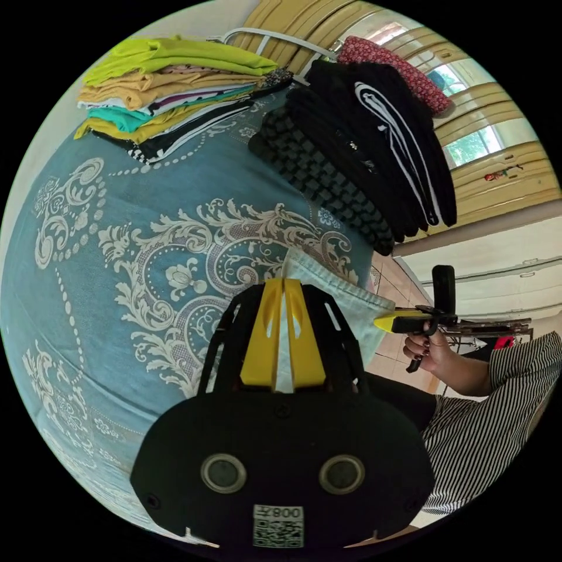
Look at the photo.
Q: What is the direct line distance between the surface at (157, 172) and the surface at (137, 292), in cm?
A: About 28 centimetres.
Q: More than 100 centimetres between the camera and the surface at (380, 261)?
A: Yes.
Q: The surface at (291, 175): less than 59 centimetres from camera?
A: Yes.
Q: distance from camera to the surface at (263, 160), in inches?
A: About 14 inches.
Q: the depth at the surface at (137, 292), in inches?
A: About 10 inches.
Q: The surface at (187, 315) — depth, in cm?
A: About 29 centimetres.
